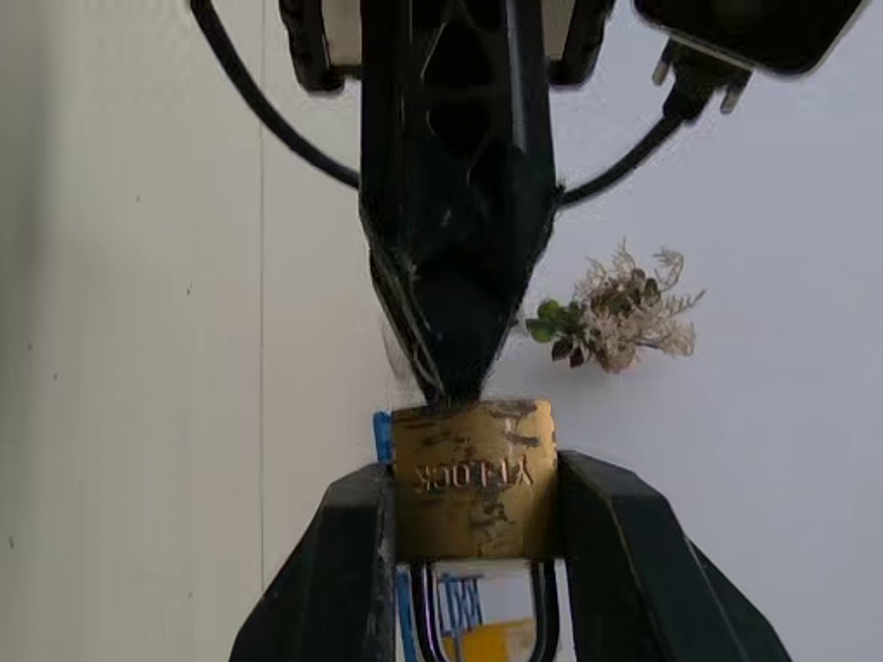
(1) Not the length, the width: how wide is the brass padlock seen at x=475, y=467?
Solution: 2.3 cm
